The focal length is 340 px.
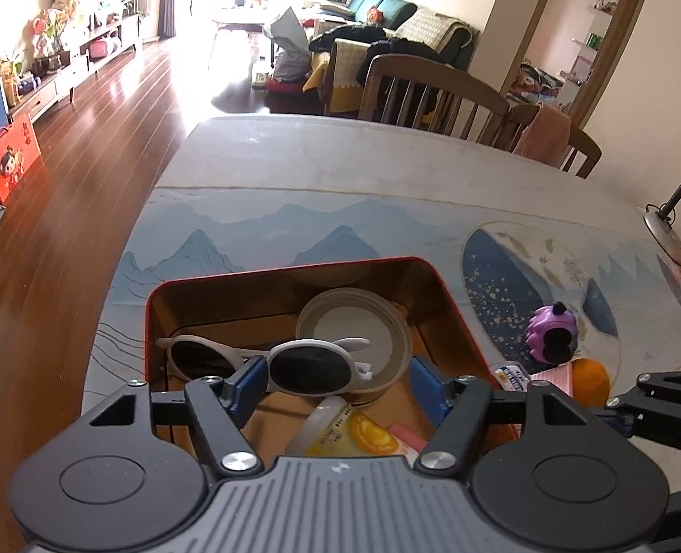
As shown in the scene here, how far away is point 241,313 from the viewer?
216mm

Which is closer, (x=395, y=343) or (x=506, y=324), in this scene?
(x=395, y=343)

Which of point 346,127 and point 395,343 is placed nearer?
point 395,343

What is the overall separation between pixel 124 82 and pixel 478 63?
9.267 feet

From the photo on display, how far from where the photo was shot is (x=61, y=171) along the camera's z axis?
1.343 m

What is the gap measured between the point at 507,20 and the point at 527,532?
233.2 centimetres

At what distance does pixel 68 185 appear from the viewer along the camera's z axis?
128.7 centimetres

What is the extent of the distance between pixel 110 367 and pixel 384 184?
334 mm

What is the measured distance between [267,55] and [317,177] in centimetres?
271.1

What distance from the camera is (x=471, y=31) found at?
1.532 metres

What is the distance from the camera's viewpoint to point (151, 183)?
4.621 ft

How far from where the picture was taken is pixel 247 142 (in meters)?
0.385

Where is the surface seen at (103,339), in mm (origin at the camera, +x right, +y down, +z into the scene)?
(-172, 45, 198)

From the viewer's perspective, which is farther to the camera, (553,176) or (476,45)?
(476,45)

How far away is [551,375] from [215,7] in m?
4.553

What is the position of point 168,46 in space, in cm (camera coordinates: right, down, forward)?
(-203.6, -275.3, 295.0)

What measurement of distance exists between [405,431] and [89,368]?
21.6 centimetres

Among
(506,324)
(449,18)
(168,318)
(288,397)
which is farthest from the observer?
(449,18)

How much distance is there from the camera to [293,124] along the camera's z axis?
0.434m

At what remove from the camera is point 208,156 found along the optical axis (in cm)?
35.3

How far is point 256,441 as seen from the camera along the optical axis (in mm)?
184

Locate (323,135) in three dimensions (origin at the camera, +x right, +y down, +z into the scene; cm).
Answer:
(-2.3, -18.9, 42.7)

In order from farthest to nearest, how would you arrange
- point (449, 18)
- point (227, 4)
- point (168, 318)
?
point (227, 4) > point (449, 18) > point (168, 318)
